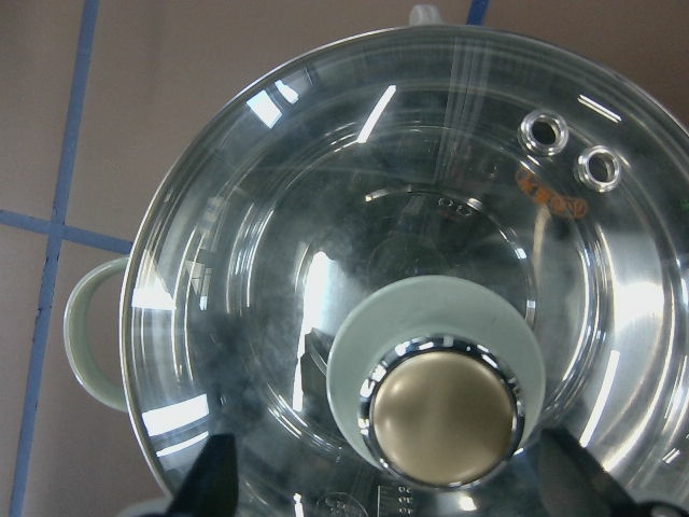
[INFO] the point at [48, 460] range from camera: 367 mm
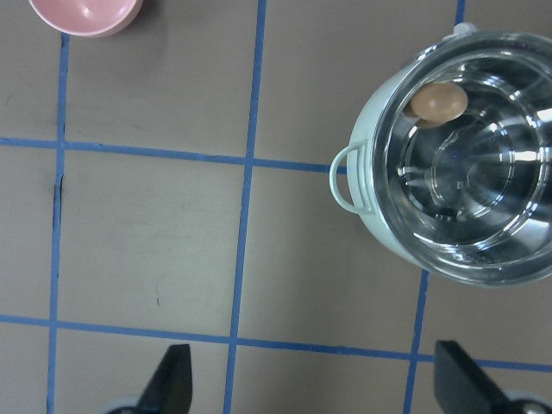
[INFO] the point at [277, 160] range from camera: 508 mm
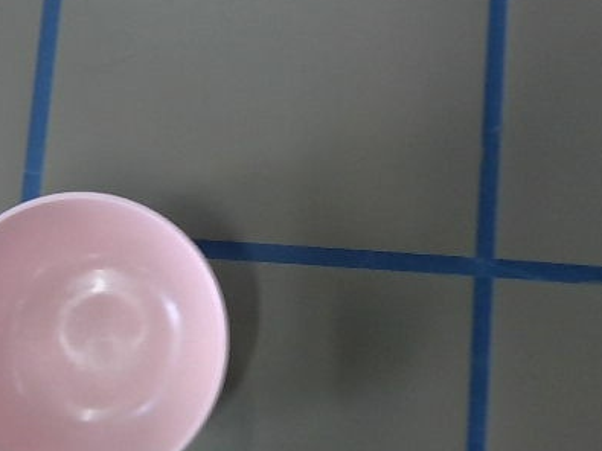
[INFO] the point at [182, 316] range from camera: 334 mm
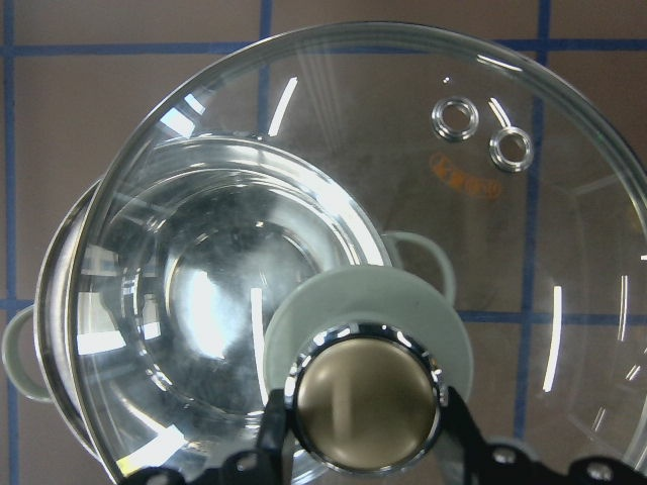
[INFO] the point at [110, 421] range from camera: 201 mm
